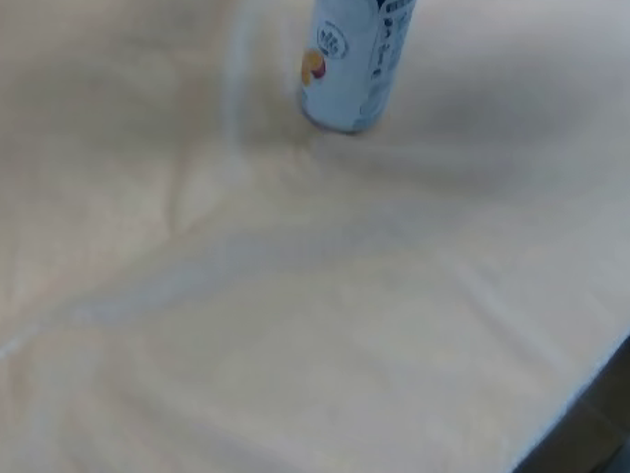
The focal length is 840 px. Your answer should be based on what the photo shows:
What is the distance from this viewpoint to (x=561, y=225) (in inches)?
17.90

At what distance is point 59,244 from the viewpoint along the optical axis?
1.359ft

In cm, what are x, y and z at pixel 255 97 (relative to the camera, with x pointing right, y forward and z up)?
(-3.4, 48.1, 8.0)

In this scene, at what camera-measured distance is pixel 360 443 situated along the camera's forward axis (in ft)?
1.228

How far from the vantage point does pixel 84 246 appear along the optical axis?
416mm

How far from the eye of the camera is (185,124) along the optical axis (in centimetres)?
46.5

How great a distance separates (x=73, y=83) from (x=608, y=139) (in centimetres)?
30.8

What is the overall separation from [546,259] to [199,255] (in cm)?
17.9

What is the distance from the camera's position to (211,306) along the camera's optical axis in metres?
0.404

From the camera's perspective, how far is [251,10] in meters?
0.521

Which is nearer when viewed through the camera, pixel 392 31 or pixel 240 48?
pixel 392 31

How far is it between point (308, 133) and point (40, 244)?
157 mm

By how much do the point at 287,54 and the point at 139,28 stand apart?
90 millimetres

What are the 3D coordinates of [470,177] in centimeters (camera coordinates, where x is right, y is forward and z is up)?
(8.5, 46.5, 3.3)

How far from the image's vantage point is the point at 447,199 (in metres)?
0.455

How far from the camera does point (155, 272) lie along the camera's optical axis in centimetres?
41.1

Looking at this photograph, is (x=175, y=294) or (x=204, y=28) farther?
(x=204, y=28)

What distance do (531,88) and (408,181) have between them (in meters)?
0.111

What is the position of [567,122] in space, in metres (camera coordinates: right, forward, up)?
(0.147, 0.499, 0.067)

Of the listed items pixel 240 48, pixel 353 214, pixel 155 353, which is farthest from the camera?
pixel 240 48

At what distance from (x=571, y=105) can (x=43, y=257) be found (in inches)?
12.34

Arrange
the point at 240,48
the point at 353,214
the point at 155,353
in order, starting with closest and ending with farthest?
the point at 155,353
the point at 353,214
the point at 240,48

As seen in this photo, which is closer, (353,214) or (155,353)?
(155,353)
